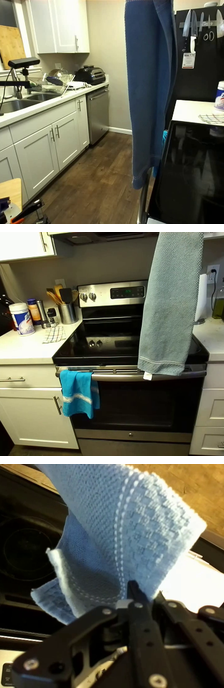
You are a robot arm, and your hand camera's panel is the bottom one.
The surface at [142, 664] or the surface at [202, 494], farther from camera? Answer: surface at [202, 494]
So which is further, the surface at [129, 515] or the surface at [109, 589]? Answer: surface at [109, 589]
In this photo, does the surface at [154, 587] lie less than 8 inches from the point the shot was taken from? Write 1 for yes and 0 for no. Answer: 1
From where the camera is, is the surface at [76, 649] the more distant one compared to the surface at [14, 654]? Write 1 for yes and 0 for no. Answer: 0
